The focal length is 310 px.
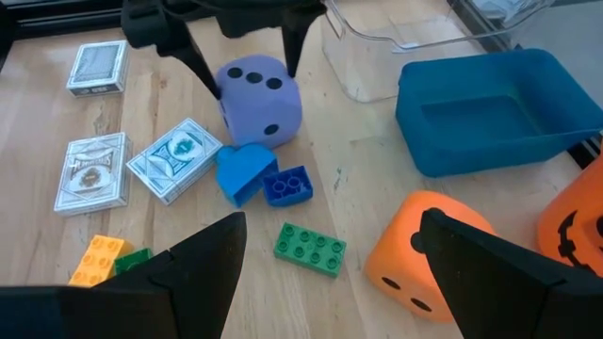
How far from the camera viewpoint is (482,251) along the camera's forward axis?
0.073 m

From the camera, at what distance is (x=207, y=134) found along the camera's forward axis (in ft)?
1.179

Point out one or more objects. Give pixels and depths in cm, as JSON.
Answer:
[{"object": "blue bin", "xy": [490, 119], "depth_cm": 38.9}, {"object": "purple die", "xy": [256, 99], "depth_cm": 31.4}]

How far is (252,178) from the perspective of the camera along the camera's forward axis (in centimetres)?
31.5

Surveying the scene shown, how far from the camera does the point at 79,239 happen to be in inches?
12.32

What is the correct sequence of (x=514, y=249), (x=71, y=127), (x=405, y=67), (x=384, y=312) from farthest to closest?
1. (x=71, y=127)
2. (x=405, y=67)
3. (x=384, y=312)
4. (x=514, y=249)

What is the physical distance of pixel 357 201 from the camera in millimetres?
332

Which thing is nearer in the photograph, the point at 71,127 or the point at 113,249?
the point at 113,249

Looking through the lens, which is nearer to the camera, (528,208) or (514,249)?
(514,249)

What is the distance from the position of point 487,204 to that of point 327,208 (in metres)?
0.175

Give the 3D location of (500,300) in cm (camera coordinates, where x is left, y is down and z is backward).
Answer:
(-4.5, 2.9, -6.8)

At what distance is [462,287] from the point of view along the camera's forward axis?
81mm

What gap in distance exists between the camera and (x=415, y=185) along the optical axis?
34.1cm

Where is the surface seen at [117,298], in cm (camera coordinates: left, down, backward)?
(2.7, 1.9, -4.4)

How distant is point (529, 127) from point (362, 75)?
22.3cm

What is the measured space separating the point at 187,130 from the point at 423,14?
1.417 ft

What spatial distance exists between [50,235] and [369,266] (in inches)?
12.93

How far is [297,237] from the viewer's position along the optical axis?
0.960 feet
